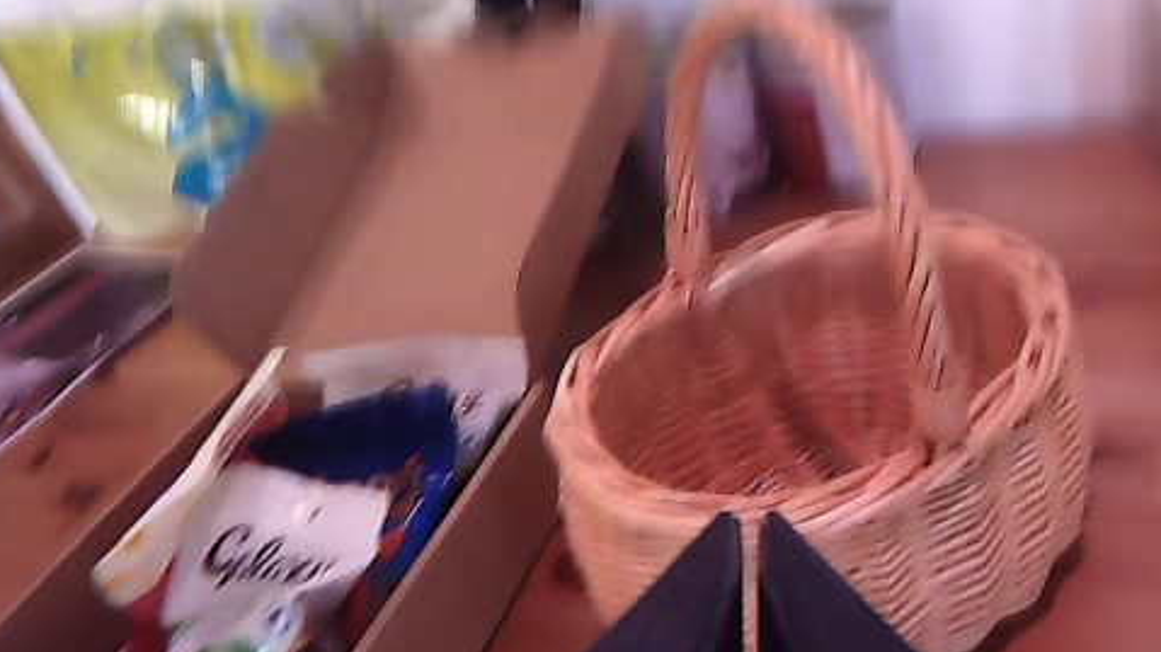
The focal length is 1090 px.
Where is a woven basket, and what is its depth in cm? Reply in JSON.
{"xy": [868, 372], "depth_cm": 53.9}
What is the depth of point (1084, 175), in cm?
71.8
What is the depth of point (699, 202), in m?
0.470
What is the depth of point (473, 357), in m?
0.553
